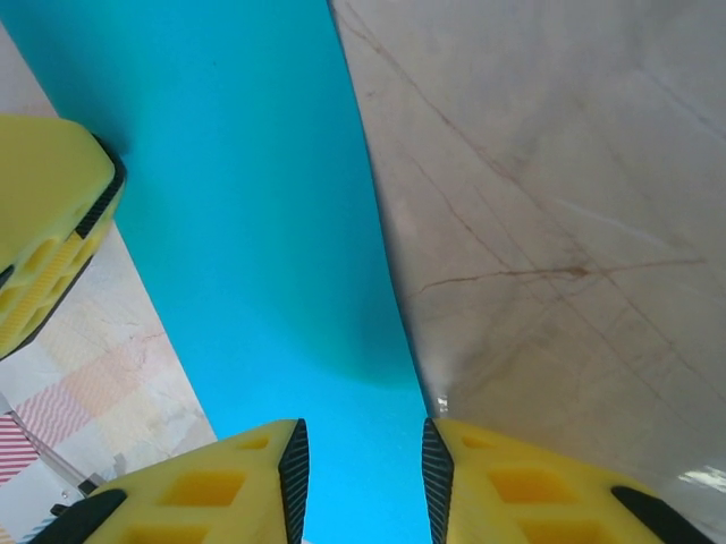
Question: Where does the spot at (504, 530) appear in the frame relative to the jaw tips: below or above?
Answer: below

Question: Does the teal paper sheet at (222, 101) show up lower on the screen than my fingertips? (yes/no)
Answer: no

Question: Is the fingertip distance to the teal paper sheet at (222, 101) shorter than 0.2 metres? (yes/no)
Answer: yes

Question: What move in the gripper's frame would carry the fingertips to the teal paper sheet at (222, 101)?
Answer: 0.028 metres to the left / 0.064 metres up / 0.025 metres forward

